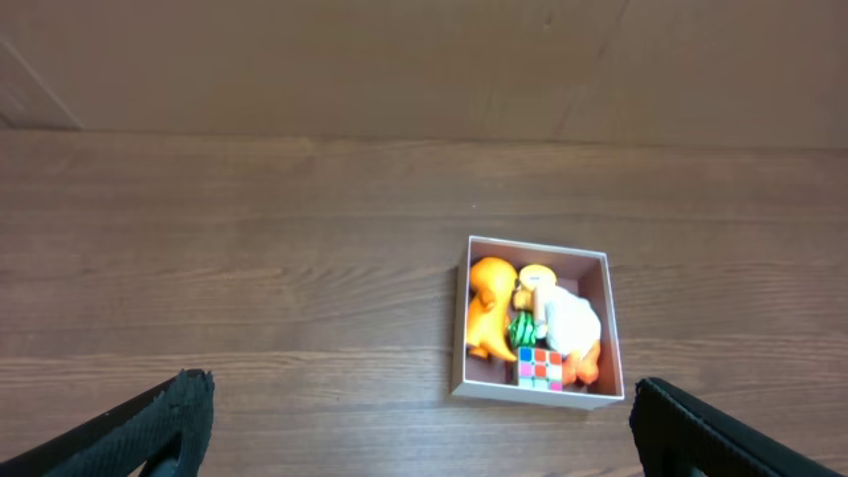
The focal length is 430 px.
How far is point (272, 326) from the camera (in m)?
0.58
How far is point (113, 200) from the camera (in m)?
0.65
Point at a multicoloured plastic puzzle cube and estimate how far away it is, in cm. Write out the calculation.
Pixel: (539, 362)
Edges: (517, 366), (561, 371)
Size in pixels = √((561 - 517)² + (371 - 366)²) = 44 px
Actual size ≈ 5.6 cm
Depth = focal length × actual size / size in pixels = 430 × 5.6 / 44 = 54.7 cm
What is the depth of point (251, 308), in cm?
59.4
